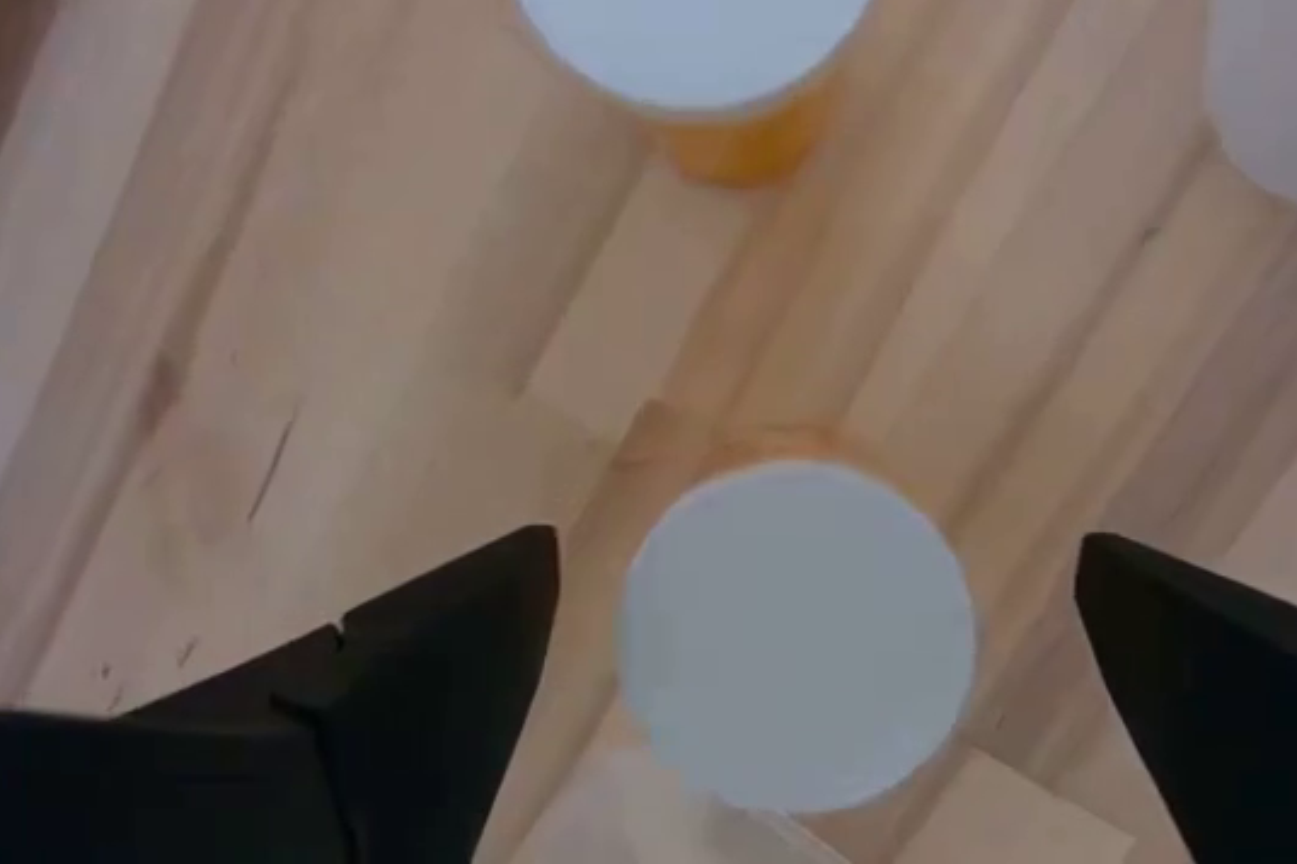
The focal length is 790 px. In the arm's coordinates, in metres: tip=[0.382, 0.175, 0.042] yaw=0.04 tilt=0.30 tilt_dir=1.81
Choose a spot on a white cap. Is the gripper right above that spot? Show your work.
White cap: pixel (797, 630)
Where the gripper would land: (835, 574)
Gap right in the image ≈ -0.005 m
Gap up in the image ≈ -0.003 m
Image right, in the arm's axes = (cos(yaw), sin(yaw)) = (cos(0.04), sin(0.04)) = (0.999, 0.040)
Image up, in the arm's axes = (-sin(yaw), cos(yaw)) = (-0.040, 0.999)
Move = gap right · image right + gap up · image up = -0.005 · (0.999, 0.040) + (-0.003) · (-0.040, 0.999) = (-0.005, -0.003) m
Target = tip + move = (0.382, 0.175) + (-0.005, -0.003) = (0.377, 0.172) m
Distance to move = √((-0.005)² + (-0.003)²) = 0.006 m
Lined up (within 0.02 m)? 0.006 < 0.02, so yes
